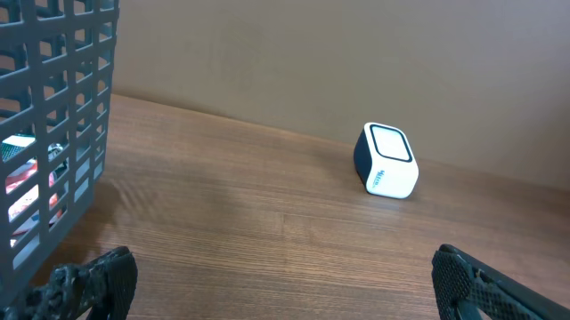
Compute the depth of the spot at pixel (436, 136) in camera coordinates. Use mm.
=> 675 millimeters
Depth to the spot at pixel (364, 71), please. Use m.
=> 0.588 meters
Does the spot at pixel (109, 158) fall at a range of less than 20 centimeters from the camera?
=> no
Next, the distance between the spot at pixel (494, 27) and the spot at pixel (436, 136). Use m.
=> 0.241 meters
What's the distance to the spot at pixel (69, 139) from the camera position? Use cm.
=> 23.1 centimeters
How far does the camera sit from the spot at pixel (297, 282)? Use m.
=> 0.306 meters
